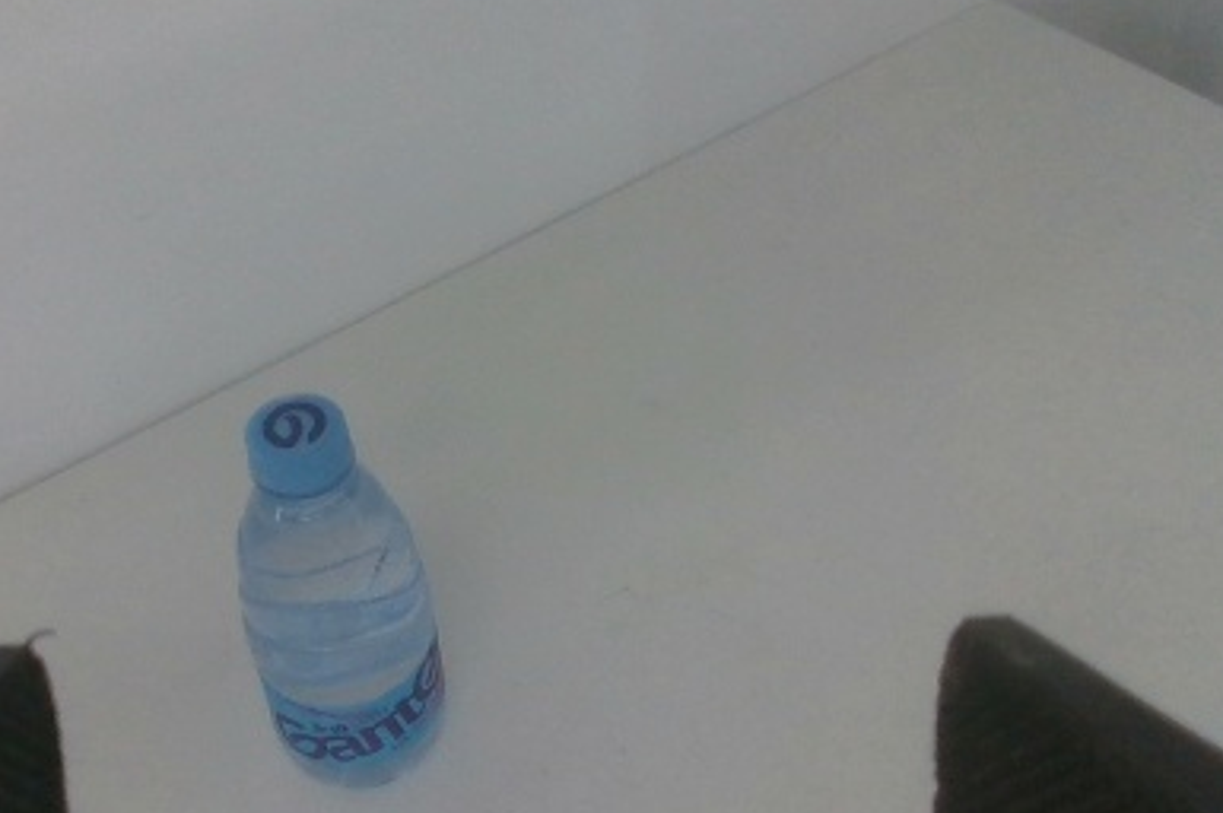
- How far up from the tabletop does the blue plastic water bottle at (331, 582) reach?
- 7 inches
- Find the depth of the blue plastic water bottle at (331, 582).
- 18 inches
